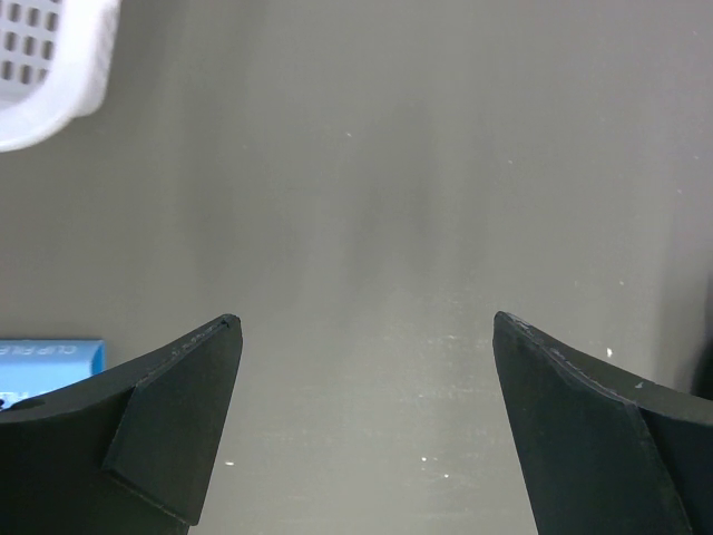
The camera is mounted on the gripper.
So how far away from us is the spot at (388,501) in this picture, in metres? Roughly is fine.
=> 0.30
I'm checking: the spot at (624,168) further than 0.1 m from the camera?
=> Yes.
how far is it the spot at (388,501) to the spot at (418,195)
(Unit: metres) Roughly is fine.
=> 0.21
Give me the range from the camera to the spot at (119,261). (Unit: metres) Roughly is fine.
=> 0.26
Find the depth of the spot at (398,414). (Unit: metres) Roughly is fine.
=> 0.30
